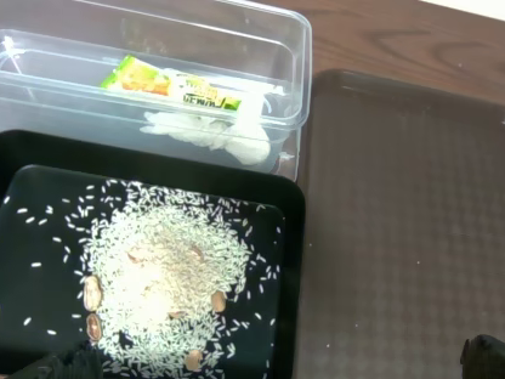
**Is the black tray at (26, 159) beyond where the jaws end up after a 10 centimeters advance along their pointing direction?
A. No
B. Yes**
B

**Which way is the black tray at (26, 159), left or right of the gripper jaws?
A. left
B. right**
A

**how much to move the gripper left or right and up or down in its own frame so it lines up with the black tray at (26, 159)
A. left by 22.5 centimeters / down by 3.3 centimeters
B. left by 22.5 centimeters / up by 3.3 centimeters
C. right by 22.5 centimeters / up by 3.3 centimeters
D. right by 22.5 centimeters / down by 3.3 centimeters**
A

